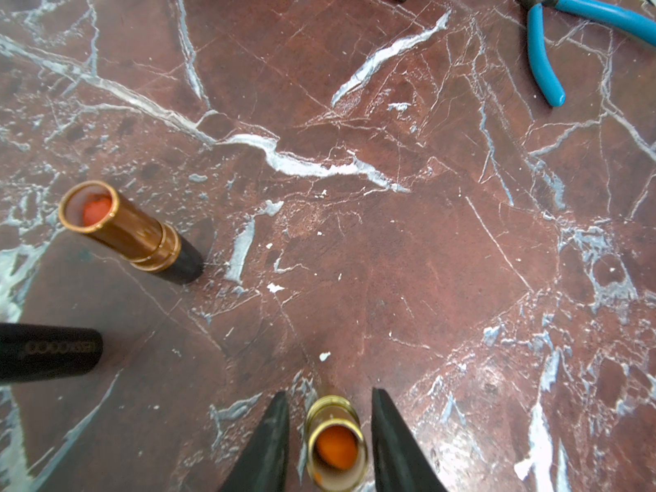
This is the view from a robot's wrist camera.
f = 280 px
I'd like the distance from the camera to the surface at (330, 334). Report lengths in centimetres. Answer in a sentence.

From the viewpoint of this photo, the surface at (330, 334) is 13.8 centimetres away.

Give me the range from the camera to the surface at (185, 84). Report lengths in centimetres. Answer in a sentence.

The surface at (185, 84) lies at roughly 18.0 centimetres from the camera.

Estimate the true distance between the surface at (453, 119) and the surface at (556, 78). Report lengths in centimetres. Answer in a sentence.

The segment joining the surface at (453, 119) and the surface at (556, 78) has a length of 7.8 centimetres.

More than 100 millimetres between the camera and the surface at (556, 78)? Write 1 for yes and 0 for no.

1

